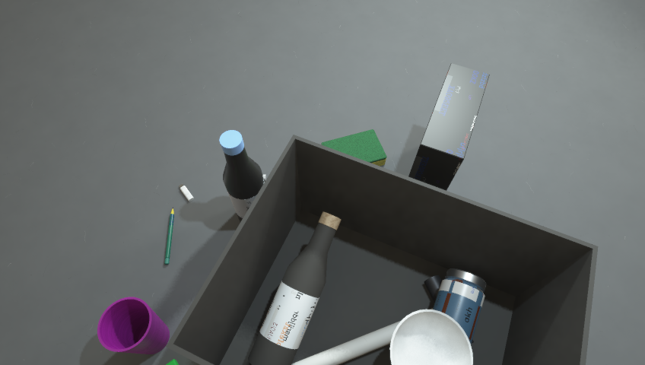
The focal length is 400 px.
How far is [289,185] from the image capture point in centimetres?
60.8

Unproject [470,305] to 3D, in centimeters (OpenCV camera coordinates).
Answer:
(20.8, 17.3, 56.8)

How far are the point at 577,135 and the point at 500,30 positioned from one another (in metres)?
0.333

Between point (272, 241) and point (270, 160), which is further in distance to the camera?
point (270, 160)

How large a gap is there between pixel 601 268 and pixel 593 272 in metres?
0.288

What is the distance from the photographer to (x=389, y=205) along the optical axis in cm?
59.4

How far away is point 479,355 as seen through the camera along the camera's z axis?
2.021 ft

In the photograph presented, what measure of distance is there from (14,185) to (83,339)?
35.0cm

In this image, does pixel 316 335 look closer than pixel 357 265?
Yes

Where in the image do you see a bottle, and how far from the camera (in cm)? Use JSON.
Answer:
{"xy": [239, 172], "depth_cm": 58.0}

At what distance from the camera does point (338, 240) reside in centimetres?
71.0

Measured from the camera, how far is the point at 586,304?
44.1cm

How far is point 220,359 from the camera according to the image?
23.62 inches

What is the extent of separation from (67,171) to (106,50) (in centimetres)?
33.6

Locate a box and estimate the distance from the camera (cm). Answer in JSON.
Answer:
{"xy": [449, 127], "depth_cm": 56.3}

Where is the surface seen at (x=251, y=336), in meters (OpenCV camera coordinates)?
(-0.111, 0.240, 0.628)

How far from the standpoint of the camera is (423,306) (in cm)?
65.3

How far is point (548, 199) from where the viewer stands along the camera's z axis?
756 millimetres

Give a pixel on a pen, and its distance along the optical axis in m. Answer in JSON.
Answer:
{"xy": [169, 237], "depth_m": 0.706}

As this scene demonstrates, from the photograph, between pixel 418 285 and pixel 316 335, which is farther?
pixel 418 285

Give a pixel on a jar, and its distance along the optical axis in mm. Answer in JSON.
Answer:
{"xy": [462, 299], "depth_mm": 570}
